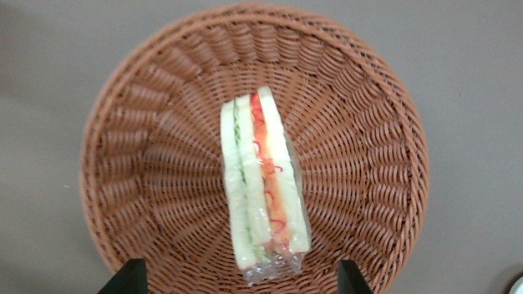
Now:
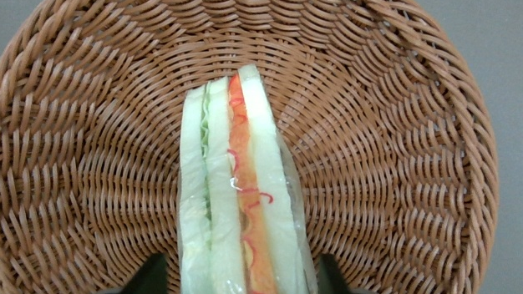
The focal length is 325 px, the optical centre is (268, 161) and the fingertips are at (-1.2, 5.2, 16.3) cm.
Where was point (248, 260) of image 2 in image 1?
[269, 203]
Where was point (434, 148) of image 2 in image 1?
[389, 141]
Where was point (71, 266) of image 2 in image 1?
[138, 227]
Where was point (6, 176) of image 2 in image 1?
[102, 162]
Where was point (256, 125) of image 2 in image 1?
[270, 126]
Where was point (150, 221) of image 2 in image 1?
[193, 195]
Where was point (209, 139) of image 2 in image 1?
[240, 134]
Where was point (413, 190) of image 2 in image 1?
[378, 171]
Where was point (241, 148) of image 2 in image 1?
[262, 140]
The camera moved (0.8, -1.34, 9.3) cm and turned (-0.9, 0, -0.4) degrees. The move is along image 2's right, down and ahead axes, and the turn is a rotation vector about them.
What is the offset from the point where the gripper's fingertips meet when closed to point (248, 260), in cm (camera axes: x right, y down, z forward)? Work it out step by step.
Match in image 1: (269, 203)
Lens distortion: small
With the camera's turn undone = (269, 203) rotated by (0.9, 0, 0.4) degrees = (269, 198)
Disparity in y = 198 − 260 = -62 px
Pixels from centre = 198 − 161 = 37 px
Depth = (focal length × move down − pixels from centre × move ahead) / disparity = (325 × (-1.34) − 37 × 9.3) / (-62) = (-435.5 − 344.1) / (-62) = -779.6 / (-62) = 12.6 cm
Right of the camera = (x − centre x) × depth / focal length = (248 − 268) × 12.6 / 325 = -0.8 cm
Down from the camera = (y − centre y) × depth / focal length = (260 − 161) × 12.6 / 325 = 3.8 cm
Offset = (right, down, depth) − fingertips = (-0.8, 3.8, 12.6) − (-1.2, 5.2, 16.3) = (0.4, -1.4, -3.7) cm
Is that point where the fingertips would close? no
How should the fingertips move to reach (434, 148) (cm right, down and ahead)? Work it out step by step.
Match in image 1: (389, 141)
Lens distortion: small
With the camera's turn undone = (389, 141) rotated by (0.9, 0, 0.4) degrees = (389, 137)
Disparity in x = 389 − 434 = -45 px
Pixels from centre = 389 − 268 = 121 px
Depth = (focal length × move right − pixels from centre × move ahead) / disparity = (325 × 0.8 − 121 × 9.3) / (-45) = (260 − 1125.3) / (-45) = -865.3 / (-45) = 19.2 cm
Right of the camera = (x − centre x) × depth / focal length = (434 − 268) × 19.2 / 325 = 9.8 cm
Down from the camera = (y − centre y) × depth / focal length = (148 − 161) × 19.2 / 325 = -0.8 cm
Offset = (right, down, depth) − fingertips = (9.8, -0.8, 19.2) − (-1.2, 5.2, 16.3) = (11.0, -6.0, 2.9) cm
Is that point where the fingertips would close? no
